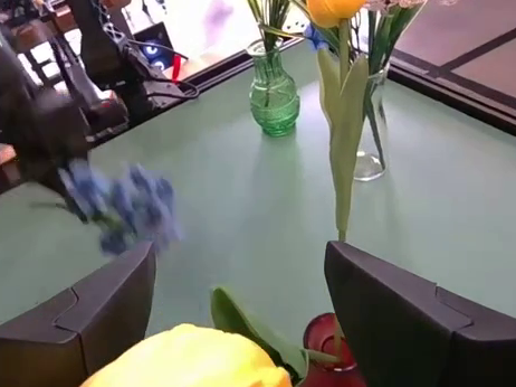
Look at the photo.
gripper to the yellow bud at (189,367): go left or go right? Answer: left
